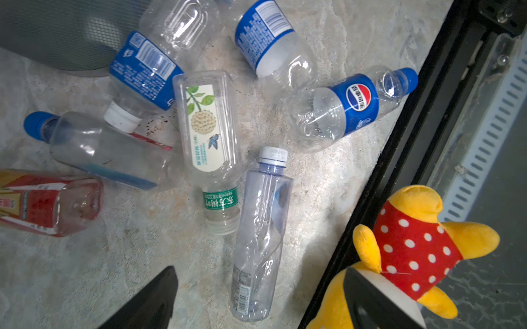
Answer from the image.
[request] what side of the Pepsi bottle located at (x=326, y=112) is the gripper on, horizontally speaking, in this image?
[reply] Left
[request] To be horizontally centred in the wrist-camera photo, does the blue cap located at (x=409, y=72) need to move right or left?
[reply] Left
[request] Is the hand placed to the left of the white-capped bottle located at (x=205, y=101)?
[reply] No
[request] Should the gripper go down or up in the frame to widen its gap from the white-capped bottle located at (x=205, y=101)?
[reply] Down
